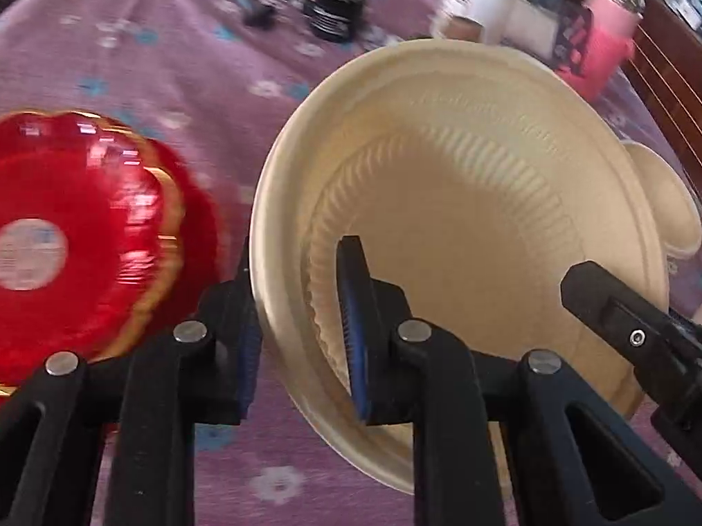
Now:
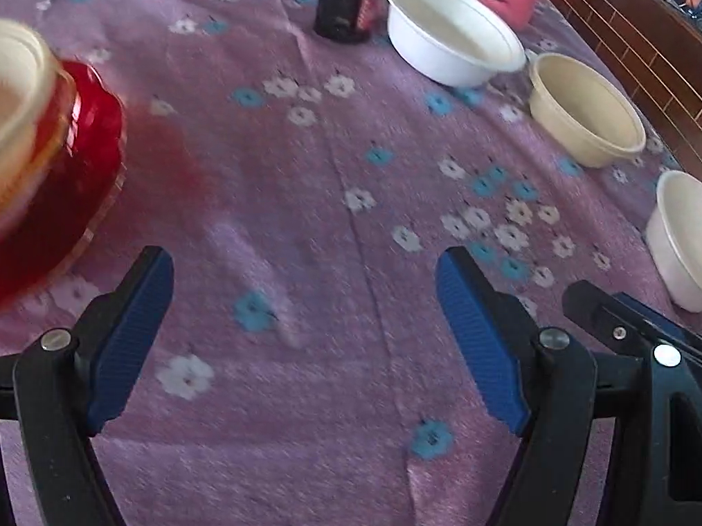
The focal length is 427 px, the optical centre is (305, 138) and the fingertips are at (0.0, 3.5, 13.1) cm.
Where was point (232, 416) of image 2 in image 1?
[319, 518]
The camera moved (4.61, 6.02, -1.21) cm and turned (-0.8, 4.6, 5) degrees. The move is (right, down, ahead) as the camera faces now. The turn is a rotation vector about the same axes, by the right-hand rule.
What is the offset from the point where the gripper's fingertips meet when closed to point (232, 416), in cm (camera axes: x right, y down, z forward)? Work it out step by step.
Match in image 1: (319, 518)
Lens distortion: too large to triangulate
Estimated depth ≈ 16.7 cm
Right of the camera ≈ -3.4 cm
Down from the camera ≈ 13.0 cm
Offset = (right, down, depth) − fingertips = (-3.4, 13.0, 16.7) − (0.0, 3.5, 13.1) = (-3.4, 9.5, 3.6) cm
Would the fingertips close on that exact spot? no
